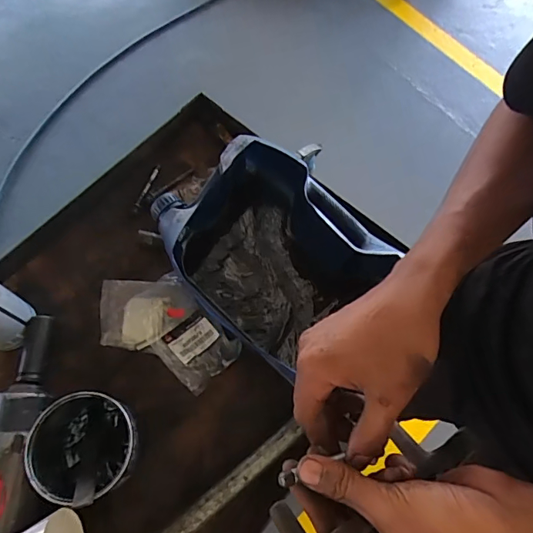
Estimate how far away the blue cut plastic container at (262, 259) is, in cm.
59.0
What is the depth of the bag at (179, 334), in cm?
56.7
